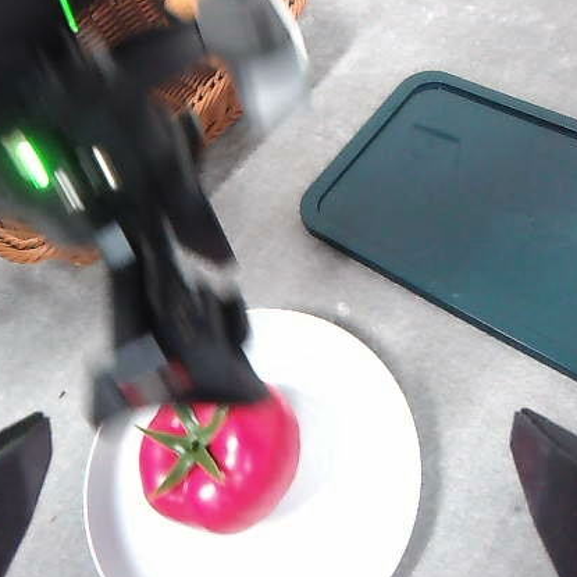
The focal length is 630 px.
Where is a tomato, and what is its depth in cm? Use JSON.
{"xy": [218, 463], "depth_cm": 29.7}
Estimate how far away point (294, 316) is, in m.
0.376
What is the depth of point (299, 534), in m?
0.327
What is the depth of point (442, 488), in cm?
32.8
